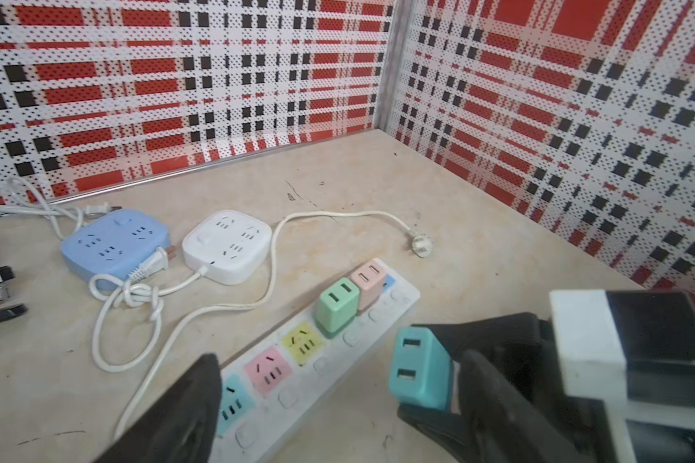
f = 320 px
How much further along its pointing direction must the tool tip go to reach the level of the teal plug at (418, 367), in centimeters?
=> 6.6 centimeters
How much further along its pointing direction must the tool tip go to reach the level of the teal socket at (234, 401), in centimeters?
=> 11.2 centimeters
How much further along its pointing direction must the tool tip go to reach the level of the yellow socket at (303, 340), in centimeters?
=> 17.1 centimeters
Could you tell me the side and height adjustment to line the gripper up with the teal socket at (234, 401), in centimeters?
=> 8.9 centimeters to the left, 19.2 centimeters down
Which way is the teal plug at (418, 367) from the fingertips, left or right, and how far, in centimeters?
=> 5.0 centimeters to the right
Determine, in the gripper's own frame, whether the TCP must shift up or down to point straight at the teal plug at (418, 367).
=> down
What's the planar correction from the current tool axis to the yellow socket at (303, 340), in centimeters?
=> 3.4 centimeters to the left, 19.2 centimeters down
